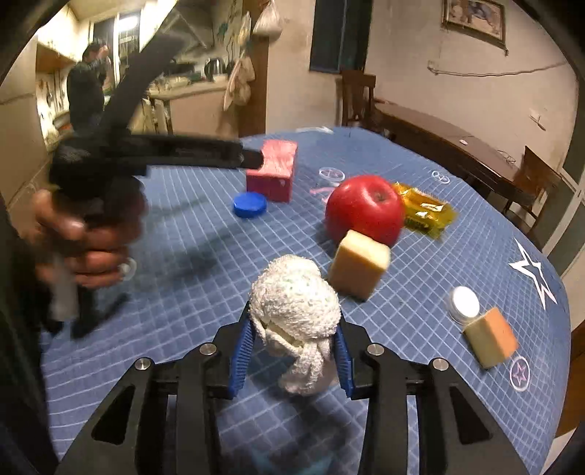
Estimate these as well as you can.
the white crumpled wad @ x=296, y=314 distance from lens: 4 inches
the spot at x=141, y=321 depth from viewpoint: 5 inches
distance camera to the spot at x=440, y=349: 5 inches
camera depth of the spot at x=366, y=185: 7 inches
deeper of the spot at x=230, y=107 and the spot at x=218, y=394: the spot at x=230, y=107
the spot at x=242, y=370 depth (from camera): 3 inches
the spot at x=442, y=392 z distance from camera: 2 inches
